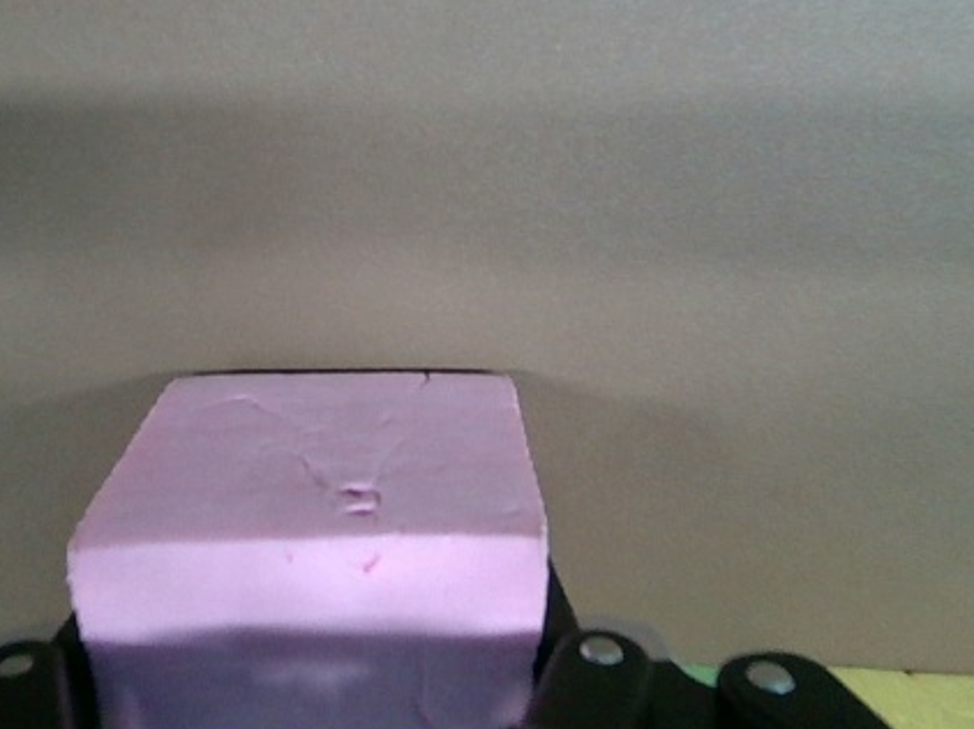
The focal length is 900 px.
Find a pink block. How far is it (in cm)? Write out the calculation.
Pixel: (310, 552)
Endpoints: (70, 579), (545, 579)
Apparent span = 545 - 70 = 475 px
Physical span: about 6.1 cm
Distance from the camera = focal length * physical span / apparent span = 900 * 6.1 / 475 = 11.6 cm
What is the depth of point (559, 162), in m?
0.163
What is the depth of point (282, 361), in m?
0.175
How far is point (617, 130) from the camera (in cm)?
16.1
